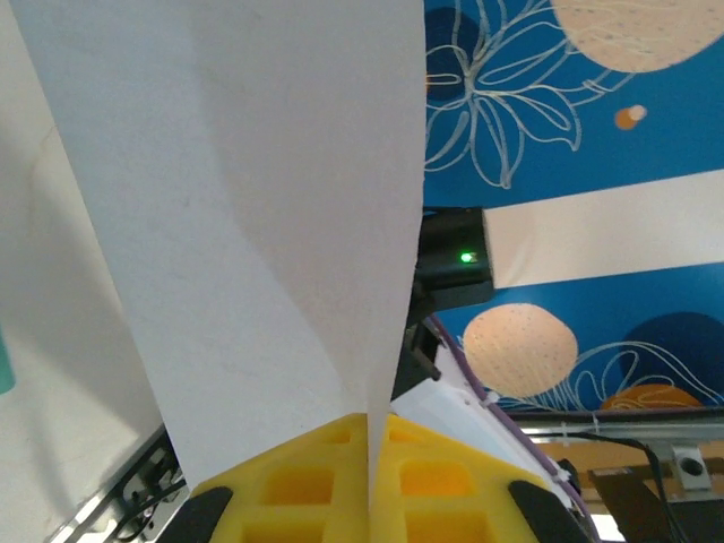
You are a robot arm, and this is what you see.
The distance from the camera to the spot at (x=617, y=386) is 692 mm.
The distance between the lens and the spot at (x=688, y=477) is 657 mm.
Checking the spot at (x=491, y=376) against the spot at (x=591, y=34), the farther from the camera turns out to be the spot at (x=491, y=376).
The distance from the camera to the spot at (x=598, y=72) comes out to 541 mm.
